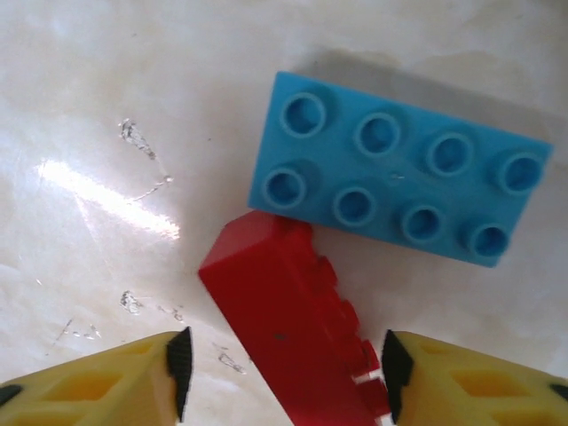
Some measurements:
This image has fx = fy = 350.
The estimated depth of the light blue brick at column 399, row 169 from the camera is 0.079 meters.
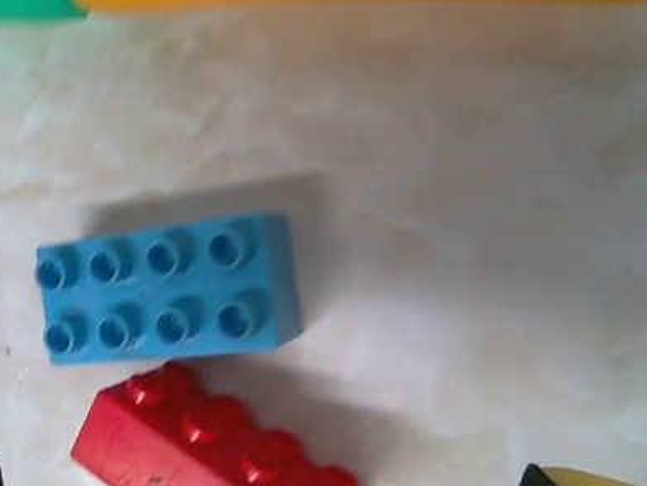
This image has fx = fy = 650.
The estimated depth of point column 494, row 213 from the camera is 0.151 meters.
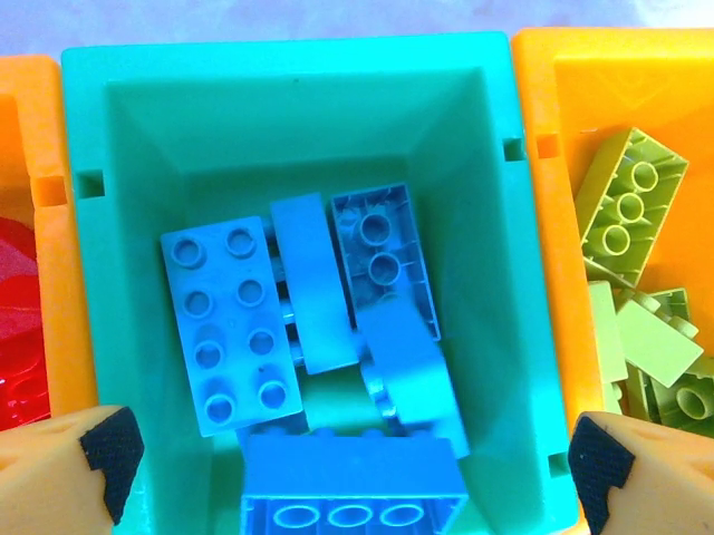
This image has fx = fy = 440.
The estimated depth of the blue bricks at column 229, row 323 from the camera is 0.134 meters.
